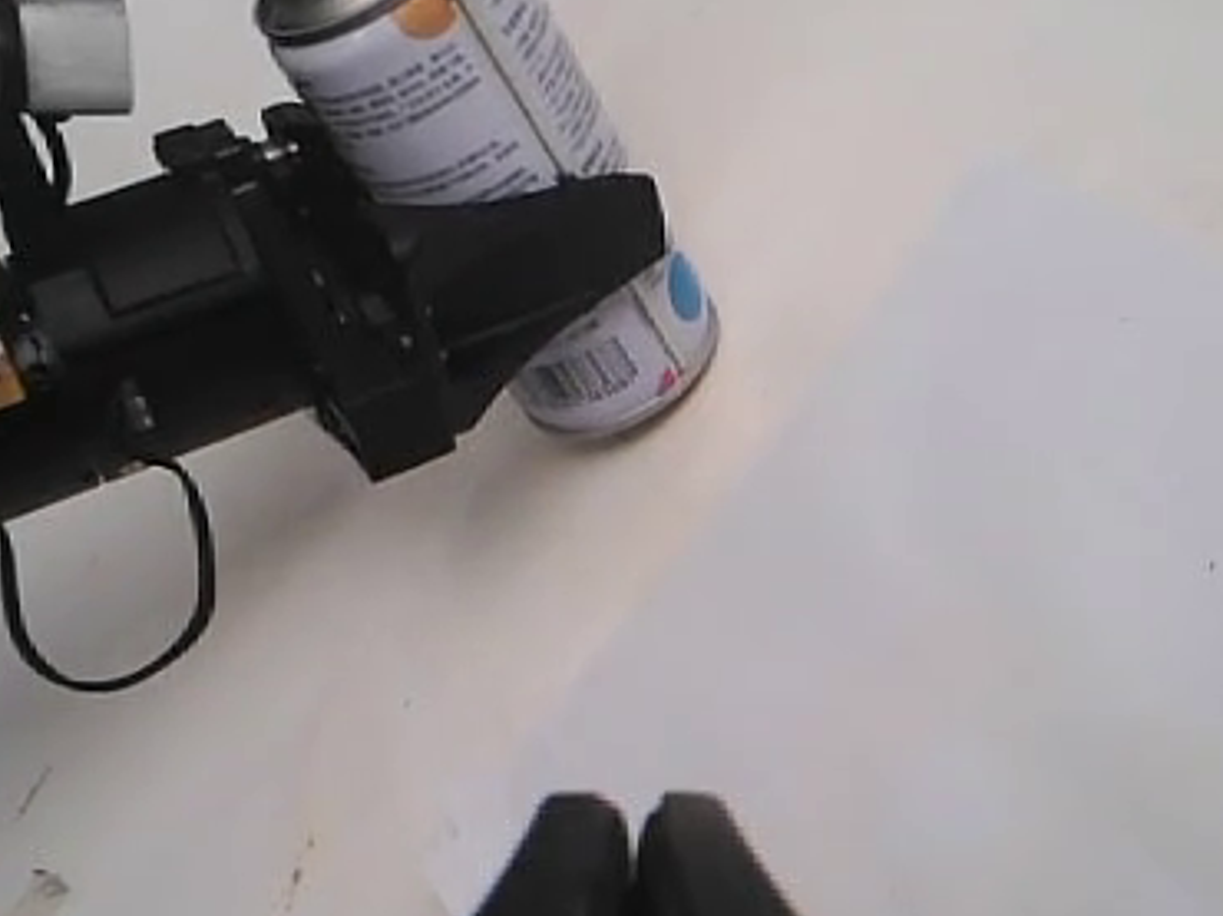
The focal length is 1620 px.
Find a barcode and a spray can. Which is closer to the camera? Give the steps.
Barcode: pixel (599, 375), depth ≈ 43.4 cm
Spray can: pixel (408, 28), depth ≈ 34.6 cm
Depths: 34.6 < 43.4
Closer to the camera: spray can
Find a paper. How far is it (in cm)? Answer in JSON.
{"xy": [1175, 676], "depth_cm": 32.5}
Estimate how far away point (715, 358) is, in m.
0.452
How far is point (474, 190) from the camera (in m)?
0.377
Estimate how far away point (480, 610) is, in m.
0.468
